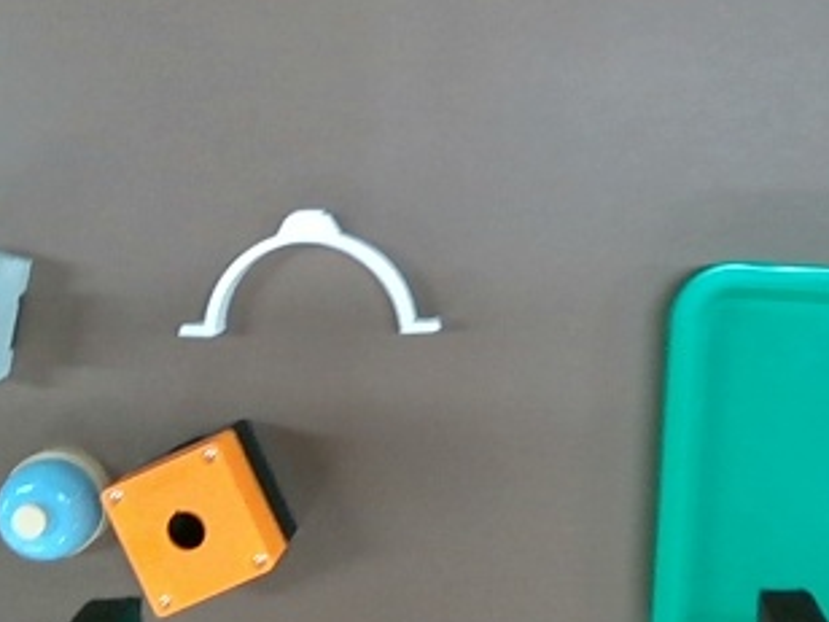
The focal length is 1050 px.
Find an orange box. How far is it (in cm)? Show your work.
Location: (200, 518)
Opposite edges: (171, 454), (232, 589)
Apparent span = √((232 − 171)² + (589 − 454)²) = 148 px
Real span ≈ 8.1 cm
Depth = focal length × real span / apparent span = 1050 × 8.1 / 148 = 57.5 cm
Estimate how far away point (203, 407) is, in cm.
62.8
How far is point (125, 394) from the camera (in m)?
0.629
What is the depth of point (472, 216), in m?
0.619
